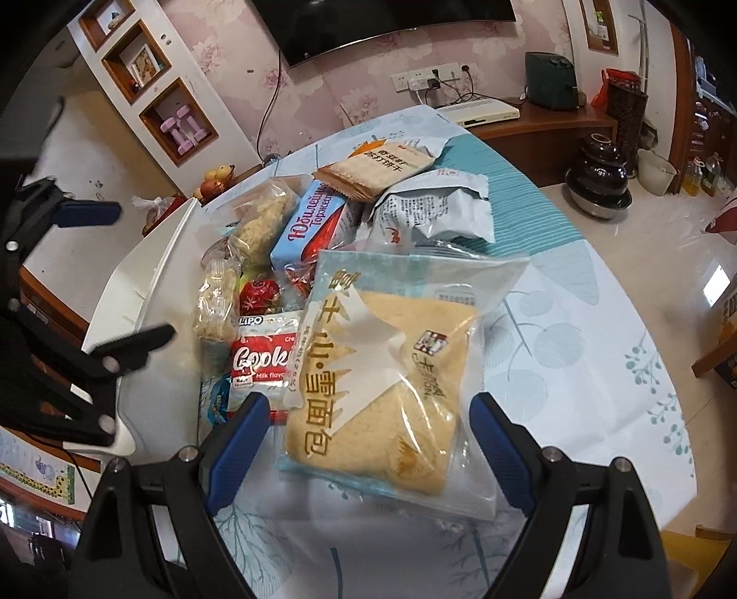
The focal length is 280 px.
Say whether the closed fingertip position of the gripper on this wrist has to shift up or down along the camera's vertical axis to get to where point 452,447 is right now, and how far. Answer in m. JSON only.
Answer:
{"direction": "down", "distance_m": 0.024}

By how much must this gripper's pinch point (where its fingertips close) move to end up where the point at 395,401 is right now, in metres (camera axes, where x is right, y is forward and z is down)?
(0.011, 0.001, 0.004)

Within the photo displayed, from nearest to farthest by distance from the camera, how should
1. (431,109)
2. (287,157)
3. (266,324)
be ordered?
(266,324) → (431,109) → (287,157)

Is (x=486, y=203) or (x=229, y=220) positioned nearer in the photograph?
(x=486, y=203)

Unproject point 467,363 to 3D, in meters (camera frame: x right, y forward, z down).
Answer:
(0.046, 0.126, 0.022)

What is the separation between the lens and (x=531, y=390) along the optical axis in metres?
0.137

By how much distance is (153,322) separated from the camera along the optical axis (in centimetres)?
18.7

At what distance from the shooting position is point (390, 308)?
0.448 ft

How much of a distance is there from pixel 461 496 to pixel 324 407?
0.083m

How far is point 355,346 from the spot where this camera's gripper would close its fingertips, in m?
0.025

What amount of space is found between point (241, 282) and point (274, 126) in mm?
1230

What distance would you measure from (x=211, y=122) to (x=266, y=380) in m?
1.330

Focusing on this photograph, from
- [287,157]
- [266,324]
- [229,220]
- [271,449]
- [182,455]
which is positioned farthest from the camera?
[287,157]

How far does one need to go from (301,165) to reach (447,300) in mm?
394

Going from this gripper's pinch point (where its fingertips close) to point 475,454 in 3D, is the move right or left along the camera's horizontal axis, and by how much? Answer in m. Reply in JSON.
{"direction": "right", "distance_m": 0.049}

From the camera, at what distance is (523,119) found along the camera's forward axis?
833mm

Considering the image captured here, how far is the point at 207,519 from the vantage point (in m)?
0.046

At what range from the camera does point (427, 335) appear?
12.1cm

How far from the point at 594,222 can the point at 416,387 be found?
4.342 feet

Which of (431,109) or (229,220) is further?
(431,109)

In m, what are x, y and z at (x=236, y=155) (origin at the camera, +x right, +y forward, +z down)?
(-0.627, 1.063, -0.764)

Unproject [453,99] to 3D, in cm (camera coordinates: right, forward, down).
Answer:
(40.5, 102.2, -105.3)

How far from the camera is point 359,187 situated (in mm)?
222

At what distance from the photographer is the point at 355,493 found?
14.1cm

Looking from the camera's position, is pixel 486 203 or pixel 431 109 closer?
pixel 486 203

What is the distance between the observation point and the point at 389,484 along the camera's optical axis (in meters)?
0.123

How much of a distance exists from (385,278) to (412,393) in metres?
0.068
